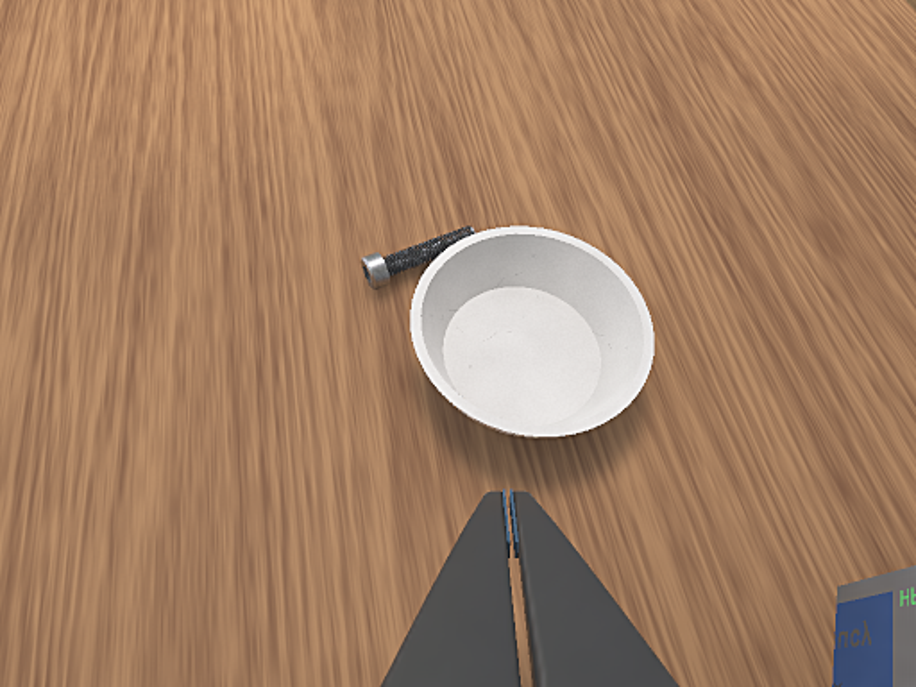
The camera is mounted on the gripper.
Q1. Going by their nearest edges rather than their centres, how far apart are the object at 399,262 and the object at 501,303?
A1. approx. 1.2 centimetres

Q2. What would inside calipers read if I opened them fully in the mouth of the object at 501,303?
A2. approx. 7.1 centimetres

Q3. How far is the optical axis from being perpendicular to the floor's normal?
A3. approx. 60 deg

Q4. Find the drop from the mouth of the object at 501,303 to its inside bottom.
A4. approx. 2.0 centimetres

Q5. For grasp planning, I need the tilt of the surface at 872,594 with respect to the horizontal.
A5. approx. 90 deg

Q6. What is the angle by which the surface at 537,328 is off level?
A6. approx. 0 deg

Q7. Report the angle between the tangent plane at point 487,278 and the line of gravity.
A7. approx. 24 deg

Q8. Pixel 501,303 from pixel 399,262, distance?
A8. approx. 3.9 centimetres

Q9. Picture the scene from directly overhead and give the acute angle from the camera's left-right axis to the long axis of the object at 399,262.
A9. approx. 28 deg

